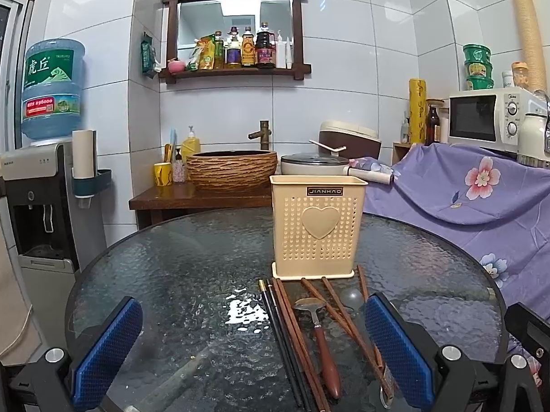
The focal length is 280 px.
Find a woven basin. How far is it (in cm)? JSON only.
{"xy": [213, 171], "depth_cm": 102.5}
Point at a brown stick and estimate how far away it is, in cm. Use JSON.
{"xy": [283, 307], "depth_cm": 35.1}
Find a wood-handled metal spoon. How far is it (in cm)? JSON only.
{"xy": [331, 378], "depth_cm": 22.7}
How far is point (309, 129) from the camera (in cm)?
139.5
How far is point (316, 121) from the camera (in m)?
1.383
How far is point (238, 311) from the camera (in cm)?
35.7
